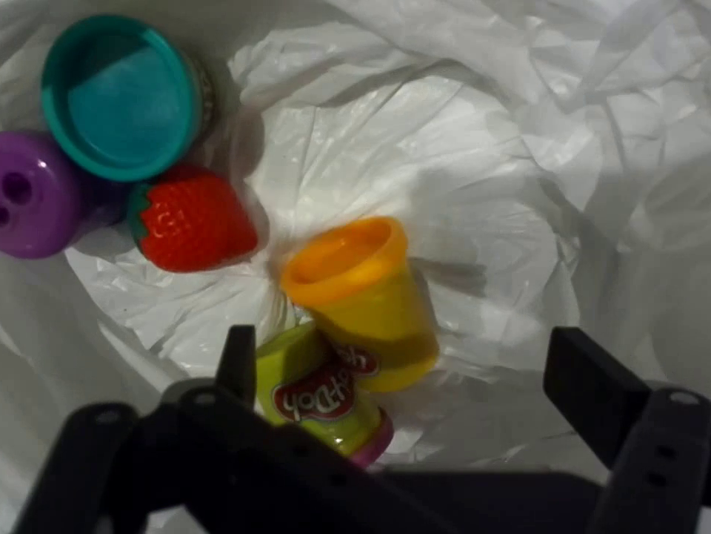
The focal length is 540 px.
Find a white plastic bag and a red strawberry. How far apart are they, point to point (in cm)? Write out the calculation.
White plastic bag: pixel (492, 148), depth ≈ 20.8 cm
Red strawberry: pixel (195, 218), depth ≈ 19.8 cm
Difference in the image plane ≈ 11.5 cm
Depth difference = 20.8 − 19.8 = 1.0 cm
Distance = √(difference in the image plane² + depth difference²) = √(11.5² + 1.0²) = 11.5 cm
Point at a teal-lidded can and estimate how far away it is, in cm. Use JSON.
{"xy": [121, 96], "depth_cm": 17.5}
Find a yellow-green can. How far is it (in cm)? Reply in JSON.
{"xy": [313, 393], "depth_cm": 19.8}
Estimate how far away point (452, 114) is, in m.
0.206
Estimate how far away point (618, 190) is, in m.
0.192
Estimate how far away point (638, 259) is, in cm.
19.4
